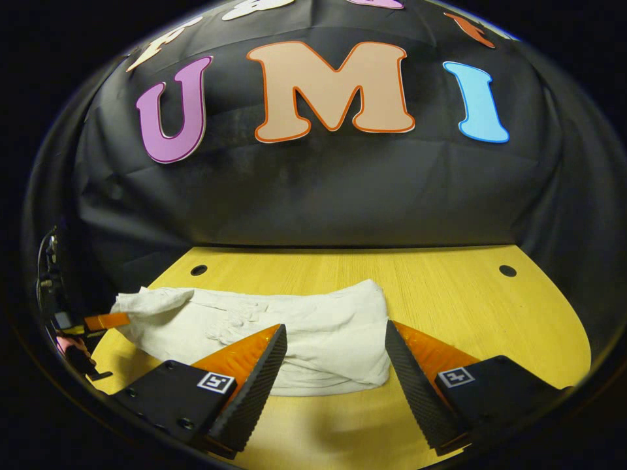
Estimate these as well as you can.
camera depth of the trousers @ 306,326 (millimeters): 298
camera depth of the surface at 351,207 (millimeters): 501
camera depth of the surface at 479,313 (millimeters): 295
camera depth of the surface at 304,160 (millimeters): 461
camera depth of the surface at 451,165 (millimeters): 405
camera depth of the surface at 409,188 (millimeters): 454
